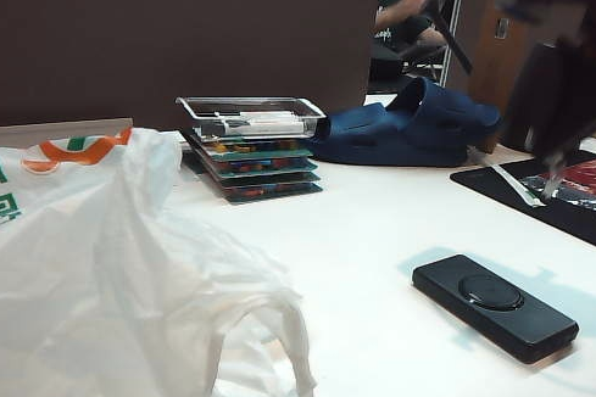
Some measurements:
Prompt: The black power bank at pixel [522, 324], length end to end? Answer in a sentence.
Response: Physically, the black power bank at pixel [522, 324] is about 14.3 centimetres in length.

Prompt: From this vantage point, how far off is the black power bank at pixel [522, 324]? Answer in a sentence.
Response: The black power bank at pixel [522, 324] has a depth from the camera of 45.7 centimetres.

